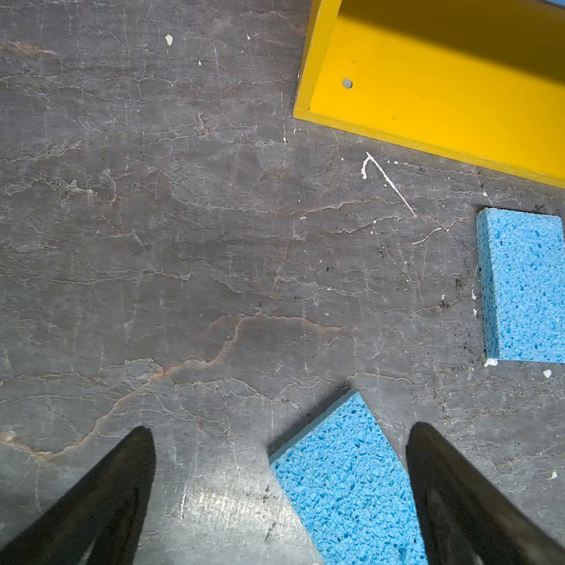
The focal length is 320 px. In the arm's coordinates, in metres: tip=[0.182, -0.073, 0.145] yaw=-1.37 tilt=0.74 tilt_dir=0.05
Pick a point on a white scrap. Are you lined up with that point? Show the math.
White scrap: at (369, 157)
Spot straight below the gripper: (251, 397)
Gap right in the image ≈ 0.100 m
Gap up in the image ≈ 0.188 m
Image right, in the arm's axes = (cos(yaw), sin(yaw)) = (cos(-1.37), sin(-1.37)) = (0.199, -0.980)
Image up, in the arm's axes = (-sin(yaw), cos(yaw)) = (0.980, 0.199)
Move = gap right × image right + gap up × image up = 0.100 × (0.199, -0.980) + 0.188 × (0.980, 0.199) = (0.204, -0.061) m
Goal = tip + move = (0.182, -0.073) + (0.204, -0.061) = (0.386, -0.134) m
Distance to move = √(0.204² + (-0.061)²) = 0.213 m
Lined up (within 0.02 m)? 0.213 ≥ 0.02, so no
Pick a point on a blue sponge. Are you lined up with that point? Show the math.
Blue sponge: at (526, 283)
Spot straight below the gripper: (251, 397)
Gap right in the image ≈ 0.228 m
Gap up in the image ≈ 0.081 m
Image right, in the arm's axes = (cos(yaw), sin(yaw)) = (cos(-1.37), sin(-1.37)) = (0.199, -0.980)
Image up, in the arm's axes = (-sin(yaw), cos(yaw)) = (0.980, 0.199)
Move = gap right × image right + gap up × image up = 0.228 × (0.199, -0.980) + 0.081 × (0.980, 0.199) = (0.125, -0.207) m
Goal = tip + move = (0.182, -0.073) + (0.125, -0.207) = (0.307, -0.280) m
Distance to move = √(0.125² + (-0.207)²) = 0.242 m
Lined up (within 0.02 m)? 0.242 ≥ 0.02, so no
